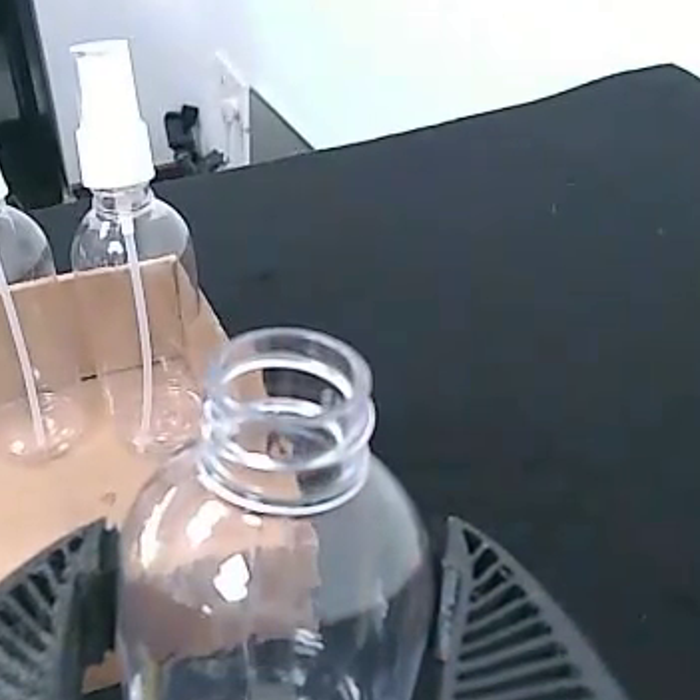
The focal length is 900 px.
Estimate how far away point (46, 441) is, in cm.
32.7
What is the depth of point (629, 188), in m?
0.422
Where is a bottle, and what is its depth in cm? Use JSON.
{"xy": [130, 230], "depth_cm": 29.4}
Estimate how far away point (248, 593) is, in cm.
11.2
